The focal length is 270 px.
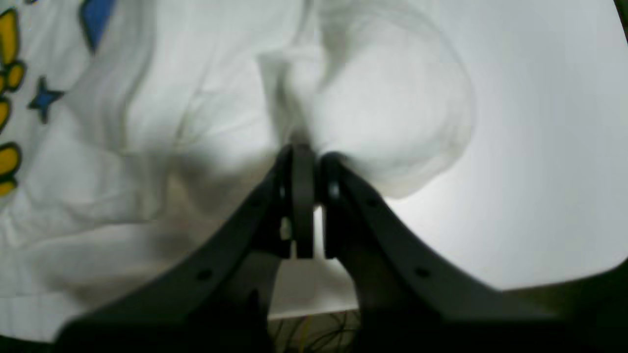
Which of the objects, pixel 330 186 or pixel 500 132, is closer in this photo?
pixel 330 186

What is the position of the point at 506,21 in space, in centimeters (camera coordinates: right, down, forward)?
(10.9, -8.9, 15.2)

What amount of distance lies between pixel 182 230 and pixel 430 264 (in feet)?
0.389

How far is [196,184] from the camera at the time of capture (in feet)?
0.423

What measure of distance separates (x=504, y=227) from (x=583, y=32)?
0.402 ft

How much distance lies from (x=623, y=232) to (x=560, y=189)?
0.048 metres

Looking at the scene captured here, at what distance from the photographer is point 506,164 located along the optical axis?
15.3 centimetres

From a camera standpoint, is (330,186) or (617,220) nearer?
(330,186)

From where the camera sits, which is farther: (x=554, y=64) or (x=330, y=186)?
(x=554, y=64)

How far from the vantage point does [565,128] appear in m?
0.153

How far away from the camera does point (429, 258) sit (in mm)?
62

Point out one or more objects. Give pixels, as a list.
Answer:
- T-shirt (196, 122)

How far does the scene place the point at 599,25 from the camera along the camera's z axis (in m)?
0.153

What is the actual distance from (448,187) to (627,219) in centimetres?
11.1

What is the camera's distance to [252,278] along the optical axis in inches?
2.83

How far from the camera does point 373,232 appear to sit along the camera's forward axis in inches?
2.76

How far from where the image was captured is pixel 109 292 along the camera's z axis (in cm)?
13.5

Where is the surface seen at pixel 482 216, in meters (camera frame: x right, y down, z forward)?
(0.095, 0.023, 0.153)
